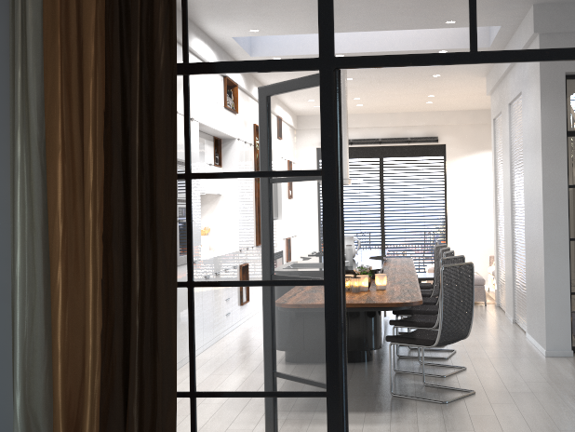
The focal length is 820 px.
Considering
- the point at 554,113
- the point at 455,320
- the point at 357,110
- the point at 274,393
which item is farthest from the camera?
the point at 357,110

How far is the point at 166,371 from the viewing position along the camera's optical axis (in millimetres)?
3525

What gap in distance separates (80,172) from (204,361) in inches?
41.5

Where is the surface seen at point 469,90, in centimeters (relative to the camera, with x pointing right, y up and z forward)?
(298, 205, 1336)

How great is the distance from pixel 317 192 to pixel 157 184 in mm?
755

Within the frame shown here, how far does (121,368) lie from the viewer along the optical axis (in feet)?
12.0

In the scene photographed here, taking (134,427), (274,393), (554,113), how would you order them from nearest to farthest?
(134,427)
(274,393)
(554,113)

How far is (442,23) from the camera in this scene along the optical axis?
3.78 m

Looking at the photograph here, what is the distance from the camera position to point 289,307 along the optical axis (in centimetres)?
388

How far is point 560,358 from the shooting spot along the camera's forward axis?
300 inches

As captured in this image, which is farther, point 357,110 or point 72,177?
point 357,110

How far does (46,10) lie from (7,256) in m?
1.13

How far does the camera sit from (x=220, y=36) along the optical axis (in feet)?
12.9

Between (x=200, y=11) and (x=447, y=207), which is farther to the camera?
(x=447, y=207)

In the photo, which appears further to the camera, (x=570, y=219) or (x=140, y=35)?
(x=570, y=219)

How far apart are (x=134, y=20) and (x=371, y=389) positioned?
3.94 meters

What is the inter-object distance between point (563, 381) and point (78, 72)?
4.77 meters

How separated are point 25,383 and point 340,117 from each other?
1857 mm

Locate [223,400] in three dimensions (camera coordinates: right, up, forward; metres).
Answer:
(-0.30, -0.87, 3.93)

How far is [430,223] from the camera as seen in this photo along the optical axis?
1653cm

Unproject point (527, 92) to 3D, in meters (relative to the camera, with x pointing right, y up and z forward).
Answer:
(2.52, 1.30, 8.56)

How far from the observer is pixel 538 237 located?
8.07 metres

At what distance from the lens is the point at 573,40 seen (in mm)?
3695
